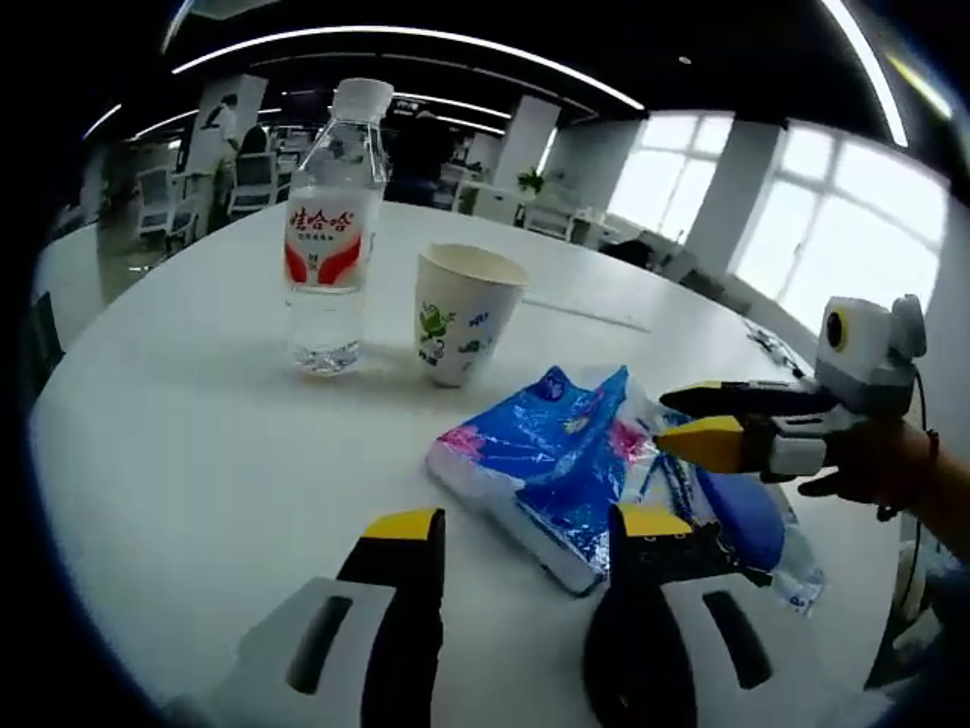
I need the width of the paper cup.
Approx. 5.8 cm
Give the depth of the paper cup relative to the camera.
Approx. 16.6 cm
